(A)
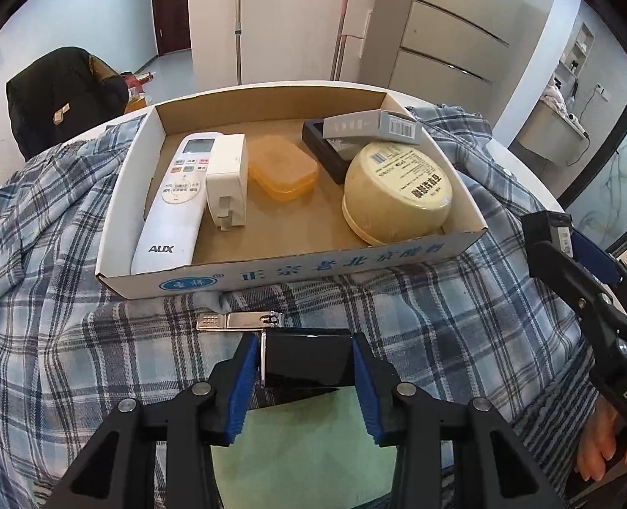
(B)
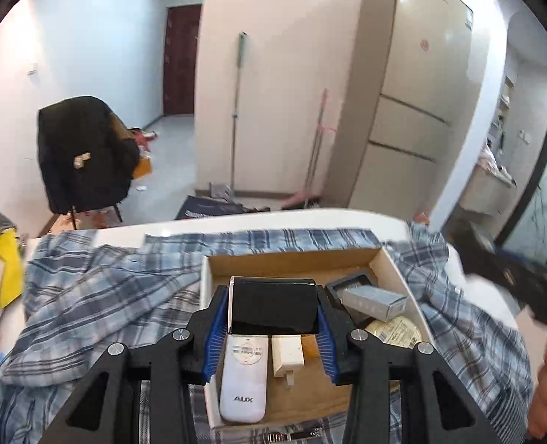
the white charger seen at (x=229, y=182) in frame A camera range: 13.6 cm.
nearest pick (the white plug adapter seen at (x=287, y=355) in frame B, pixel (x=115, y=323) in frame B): The white plug adapter seen at (x=287, y=355) in frame B.
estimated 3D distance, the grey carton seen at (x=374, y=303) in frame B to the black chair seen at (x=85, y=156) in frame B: 132.9 cm.
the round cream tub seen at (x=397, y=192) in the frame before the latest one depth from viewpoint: 13.9 cm.
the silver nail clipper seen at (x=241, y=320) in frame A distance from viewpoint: 13.2 cm.
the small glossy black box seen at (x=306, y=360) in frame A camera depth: 9.9 cm.
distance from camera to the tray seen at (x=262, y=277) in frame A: 13.2 cm.
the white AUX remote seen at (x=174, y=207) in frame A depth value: 15.2 cm.
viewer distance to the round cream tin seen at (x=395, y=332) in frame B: 18.9 cm.
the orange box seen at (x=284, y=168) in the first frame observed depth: 17.8 cm.
